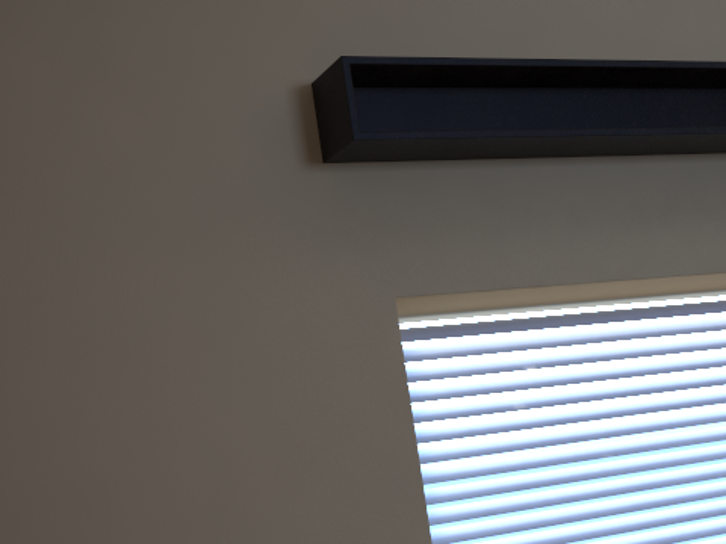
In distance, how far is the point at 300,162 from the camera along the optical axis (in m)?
3.52

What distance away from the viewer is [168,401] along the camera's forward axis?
3.24 metres

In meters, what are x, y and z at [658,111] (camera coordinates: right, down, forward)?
(0.87, -0.47, 3.99)

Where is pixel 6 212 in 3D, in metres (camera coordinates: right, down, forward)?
(-0.83, -0.13, 3.19)

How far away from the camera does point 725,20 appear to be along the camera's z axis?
421 centimetres

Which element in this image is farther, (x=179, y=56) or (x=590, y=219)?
(x=590, y=219)

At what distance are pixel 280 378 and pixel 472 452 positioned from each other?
0.82 m

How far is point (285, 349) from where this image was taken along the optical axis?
3.39 m

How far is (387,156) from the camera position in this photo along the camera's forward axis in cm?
357

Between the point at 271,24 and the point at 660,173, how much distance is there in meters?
1.24

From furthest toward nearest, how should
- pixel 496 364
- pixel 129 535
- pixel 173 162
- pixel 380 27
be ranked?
1. pixel 496 364
2. pixel 380 27
3. pixel 173 162
4. pixel 129 535

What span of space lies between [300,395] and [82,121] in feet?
2.77

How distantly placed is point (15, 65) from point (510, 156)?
1.32m

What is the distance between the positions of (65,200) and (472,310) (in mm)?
1320

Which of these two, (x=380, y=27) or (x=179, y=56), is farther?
(x=380, y=27)

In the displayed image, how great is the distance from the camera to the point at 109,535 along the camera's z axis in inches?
123

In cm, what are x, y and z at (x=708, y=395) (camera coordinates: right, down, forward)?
(114, 40, 434)

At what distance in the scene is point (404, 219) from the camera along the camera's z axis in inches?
142

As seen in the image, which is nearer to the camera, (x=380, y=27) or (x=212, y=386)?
(x=212, y=386)

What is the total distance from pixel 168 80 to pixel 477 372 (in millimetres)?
1259

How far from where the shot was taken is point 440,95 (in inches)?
146

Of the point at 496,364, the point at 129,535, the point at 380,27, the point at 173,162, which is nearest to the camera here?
the point at 129,535

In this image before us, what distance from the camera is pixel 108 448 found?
3.16 meters
